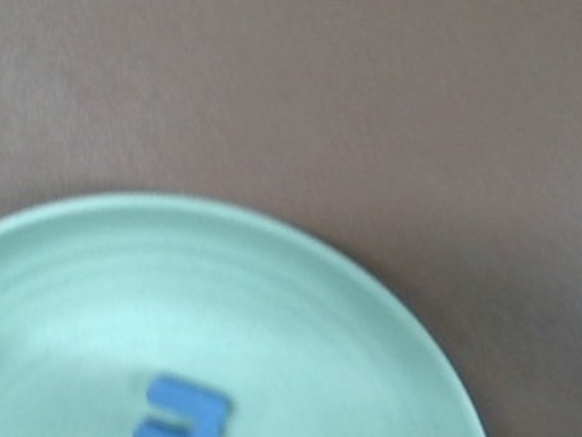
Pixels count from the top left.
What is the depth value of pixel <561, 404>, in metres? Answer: Approximately 0.23 m.
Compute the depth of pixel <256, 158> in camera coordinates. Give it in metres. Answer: Approximately 0.23 m.
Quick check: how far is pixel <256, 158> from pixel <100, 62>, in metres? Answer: Approximately 0.05 m.
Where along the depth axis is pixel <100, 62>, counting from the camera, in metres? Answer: Approximately 0.23 m.
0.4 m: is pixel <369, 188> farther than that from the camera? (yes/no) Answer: No.
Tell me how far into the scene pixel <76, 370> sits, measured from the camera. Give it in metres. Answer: Approximately 0.22 m.
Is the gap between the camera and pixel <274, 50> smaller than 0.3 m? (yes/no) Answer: Yes.
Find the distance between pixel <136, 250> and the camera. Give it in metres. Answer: Approximately 0.22 m.
